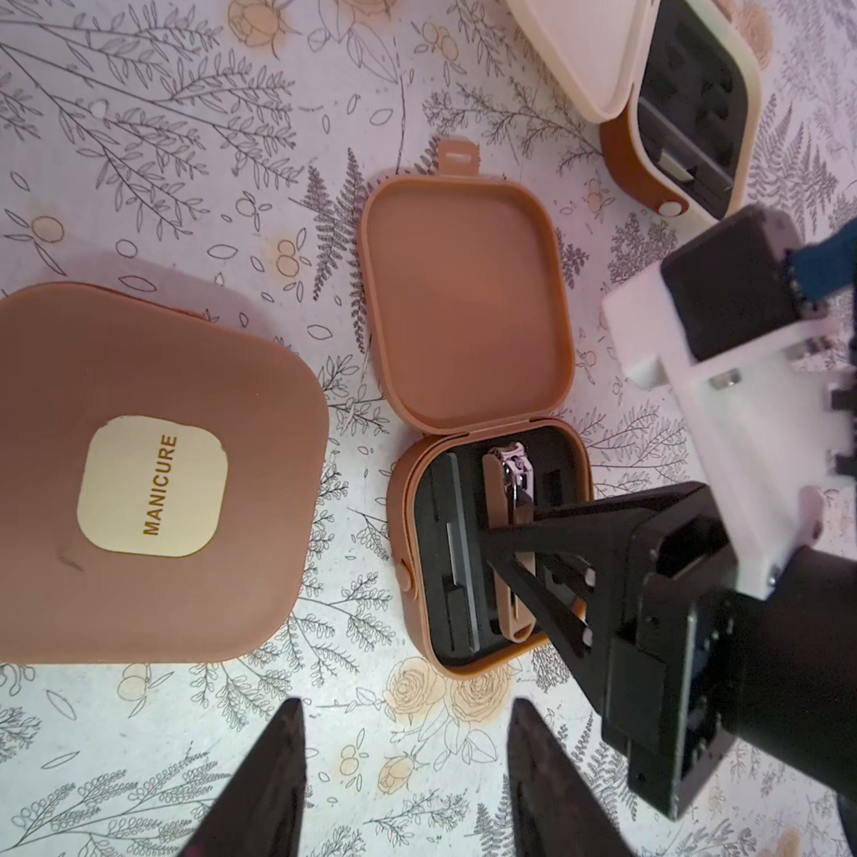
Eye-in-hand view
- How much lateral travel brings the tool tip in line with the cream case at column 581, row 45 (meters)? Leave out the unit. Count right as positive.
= +0.077
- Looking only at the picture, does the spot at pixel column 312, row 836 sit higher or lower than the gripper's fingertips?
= lower
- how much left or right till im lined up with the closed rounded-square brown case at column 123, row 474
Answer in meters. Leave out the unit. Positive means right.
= -0.088
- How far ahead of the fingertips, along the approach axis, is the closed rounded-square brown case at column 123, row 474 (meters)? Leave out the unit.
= 0.064
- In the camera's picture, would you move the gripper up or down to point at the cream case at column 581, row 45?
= up
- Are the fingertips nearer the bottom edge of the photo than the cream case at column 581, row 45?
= yes
